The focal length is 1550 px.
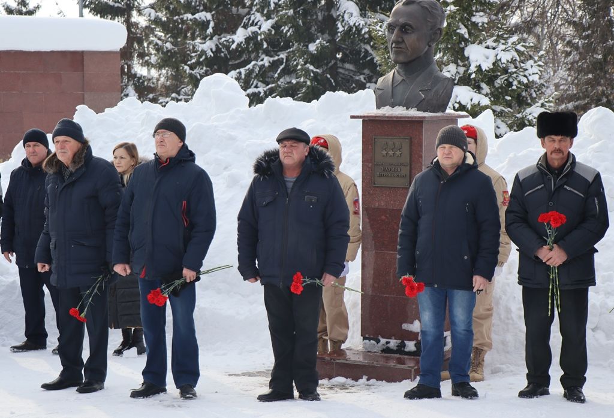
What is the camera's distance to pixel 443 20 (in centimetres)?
1254

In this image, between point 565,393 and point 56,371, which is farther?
point 56,371

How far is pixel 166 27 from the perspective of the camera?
46628 millimetres

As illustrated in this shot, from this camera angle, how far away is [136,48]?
51.4m

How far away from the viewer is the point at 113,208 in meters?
11.0

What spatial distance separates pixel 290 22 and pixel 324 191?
1184 inches

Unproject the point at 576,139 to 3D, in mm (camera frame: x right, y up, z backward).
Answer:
(3135, 805, -18034)

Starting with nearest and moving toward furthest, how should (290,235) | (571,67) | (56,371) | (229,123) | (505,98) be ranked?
(290,235)
(56,371)
(229,123)
(505,98)
(571,67)

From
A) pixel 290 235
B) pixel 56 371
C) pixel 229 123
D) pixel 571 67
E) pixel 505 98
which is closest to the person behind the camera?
pixel 290 235

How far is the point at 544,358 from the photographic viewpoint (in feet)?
34.1

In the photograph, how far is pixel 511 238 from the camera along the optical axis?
10421 mm

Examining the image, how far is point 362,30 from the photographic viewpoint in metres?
39.7

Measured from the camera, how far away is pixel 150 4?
49421 millimetres

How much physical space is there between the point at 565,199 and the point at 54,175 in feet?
12.0

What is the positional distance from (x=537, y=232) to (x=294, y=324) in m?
1.76

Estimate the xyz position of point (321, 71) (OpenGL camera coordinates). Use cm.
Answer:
(39, 361, -4065)

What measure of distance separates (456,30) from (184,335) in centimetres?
1966

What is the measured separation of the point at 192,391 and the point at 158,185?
1.41 meters

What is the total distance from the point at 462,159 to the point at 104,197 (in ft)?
8.42

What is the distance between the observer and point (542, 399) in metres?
10.2

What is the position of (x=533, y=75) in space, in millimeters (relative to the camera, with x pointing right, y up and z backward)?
(4343, 2572, -29753)

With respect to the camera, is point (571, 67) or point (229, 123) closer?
point (229, 123)
